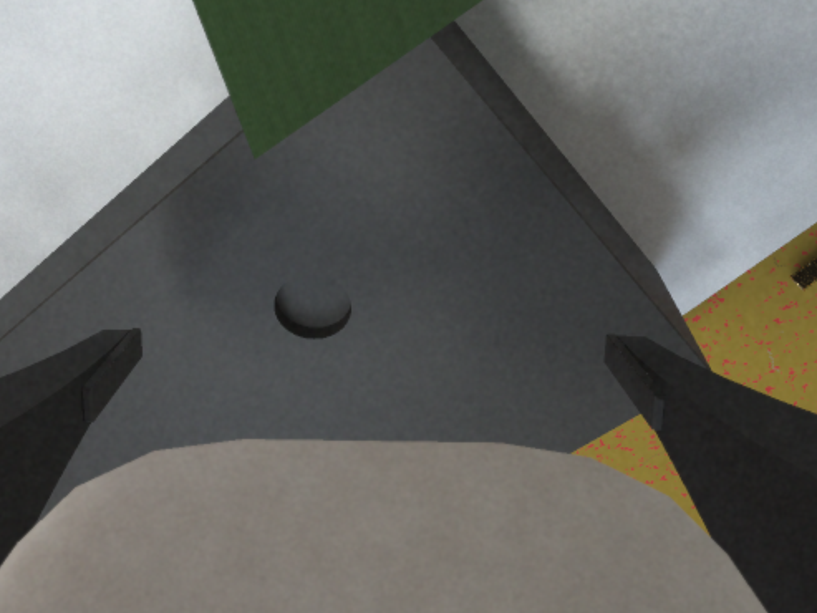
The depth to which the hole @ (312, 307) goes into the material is 0.5 cm.
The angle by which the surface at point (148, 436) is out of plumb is 90 deg.
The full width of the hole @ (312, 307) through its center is 1.8 cm.
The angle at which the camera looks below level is 56 deg.
